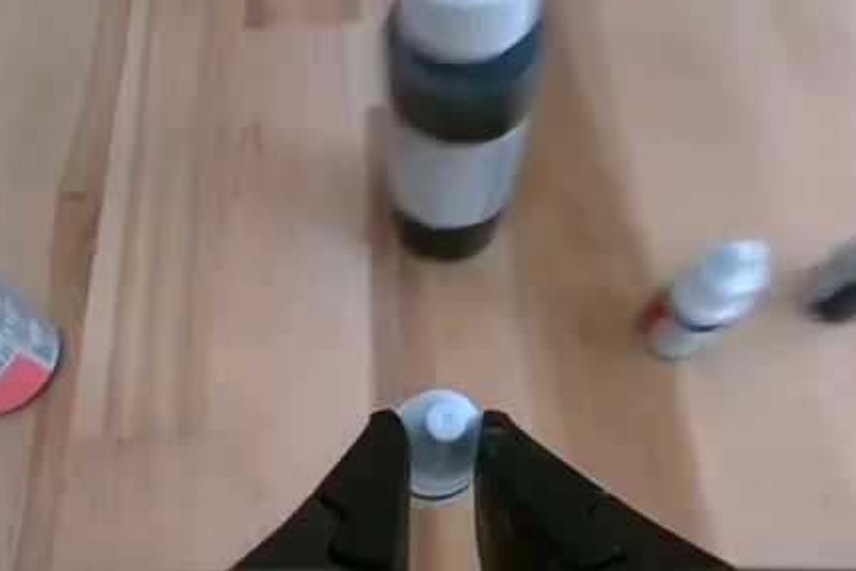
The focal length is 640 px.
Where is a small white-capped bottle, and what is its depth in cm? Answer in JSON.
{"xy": [436, 446], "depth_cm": 9.7}
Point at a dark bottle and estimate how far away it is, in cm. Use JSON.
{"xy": [462, 106], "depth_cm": 13.5}
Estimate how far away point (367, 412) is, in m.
0.183
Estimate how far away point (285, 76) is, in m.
0.230
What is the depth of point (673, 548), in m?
0.062
